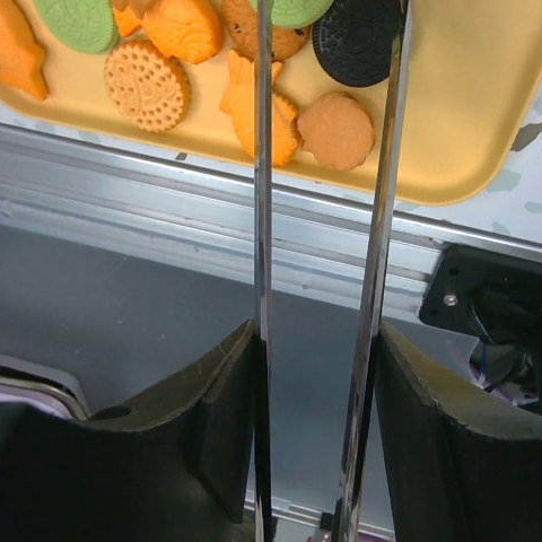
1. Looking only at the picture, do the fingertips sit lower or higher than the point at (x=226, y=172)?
lower
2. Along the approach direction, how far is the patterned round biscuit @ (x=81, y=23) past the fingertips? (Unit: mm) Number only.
164
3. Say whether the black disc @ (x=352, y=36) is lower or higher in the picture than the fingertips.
higher
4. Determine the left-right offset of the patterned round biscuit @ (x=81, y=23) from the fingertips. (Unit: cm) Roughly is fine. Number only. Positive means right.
-12
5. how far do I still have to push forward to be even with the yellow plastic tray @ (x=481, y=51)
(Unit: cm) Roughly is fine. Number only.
13
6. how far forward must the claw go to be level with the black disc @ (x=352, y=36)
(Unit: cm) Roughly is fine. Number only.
13
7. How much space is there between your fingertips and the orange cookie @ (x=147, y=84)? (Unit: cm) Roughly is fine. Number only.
18
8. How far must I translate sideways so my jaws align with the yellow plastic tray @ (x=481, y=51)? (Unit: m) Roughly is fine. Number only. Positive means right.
+0.08
